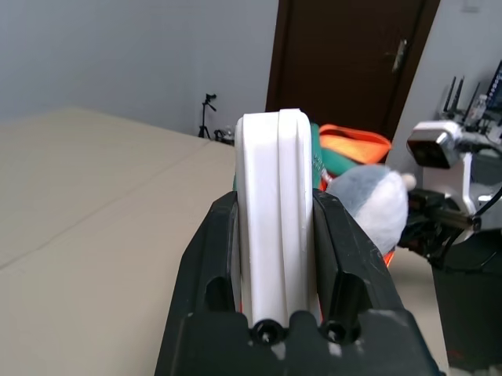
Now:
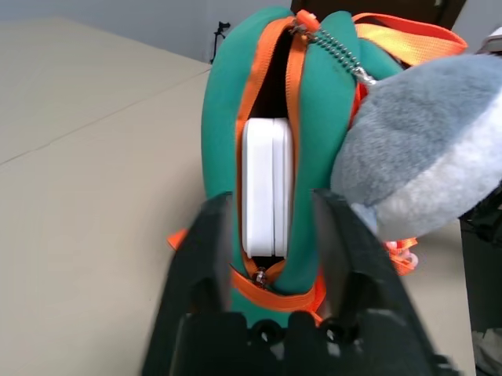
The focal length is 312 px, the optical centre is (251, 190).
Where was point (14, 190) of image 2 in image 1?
[63, 262]
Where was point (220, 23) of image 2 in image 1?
[207, 95]
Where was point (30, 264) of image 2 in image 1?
[87, 323]
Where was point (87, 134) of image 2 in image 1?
[113, 209]
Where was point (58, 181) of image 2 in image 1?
[96, 252]
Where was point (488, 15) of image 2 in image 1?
[436, 78]
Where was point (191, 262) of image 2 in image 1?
on the gripper
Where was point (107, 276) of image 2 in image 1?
[148, 328]
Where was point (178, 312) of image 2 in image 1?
on the gripper
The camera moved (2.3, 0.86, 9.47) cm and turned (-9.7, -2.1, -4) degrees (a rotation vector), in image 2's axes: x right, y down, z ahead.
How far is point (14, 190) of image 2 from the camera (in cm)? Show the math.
Same point in image 1: (63, 262)
Lens distortion: small
With the camera's turn undone = (63, 262) rotated by (9.7, 2.1, 4) degrees = (79, 195)
Shift in x = 79 - 14 = 65 px
Pixels from centre = 79 - 251 = -172 px
Depth = (focal length * move right - pixels from centre * move ahead) / shift = (312 * 2.3 - (-172) * 9.47) / 65 = (717.6 - (-1628.84)) / 65 = 2346.44 / 65 = 36.1 cm
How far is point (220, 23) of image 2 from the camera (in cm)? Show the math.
Same point in image 1: (207, 95)
Lens distortion: small
With the camera's turn undone = (207, 95) rotated by (9.7, 2.1, 4) degrees = (225, 31)
Shift in y = 31 - 23 = 8 px, too small to triangulate
Depth by eye ~ 229.2 cm
